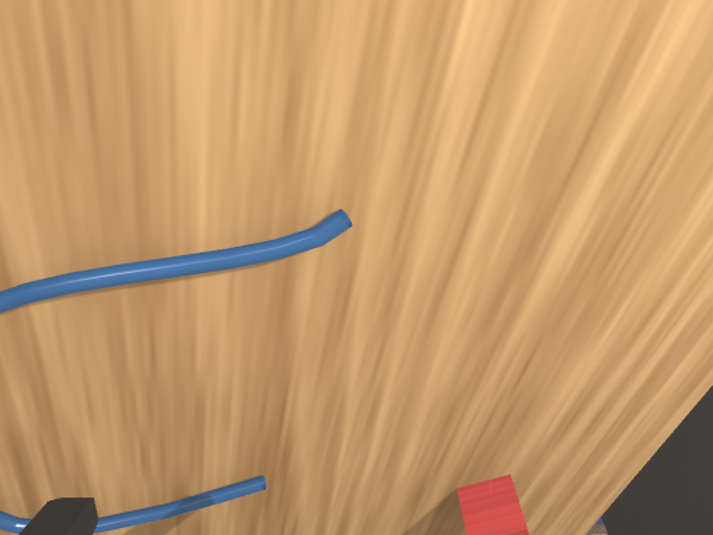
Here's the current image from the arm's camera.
In the tool frame, what's the up-or-down component of the offset to the block at column 494, row 521 from the tool axis, in m? Down: 0.140 m.
How far are the fingers' ends from the spot at column 240, row 215, in m? 0.107 m.
What's the move from fingertips to the spot at column 191, row 259, per gripper axis, in m? Left: 0.064 m, up: 0.010 m and forward: 0.089 m.
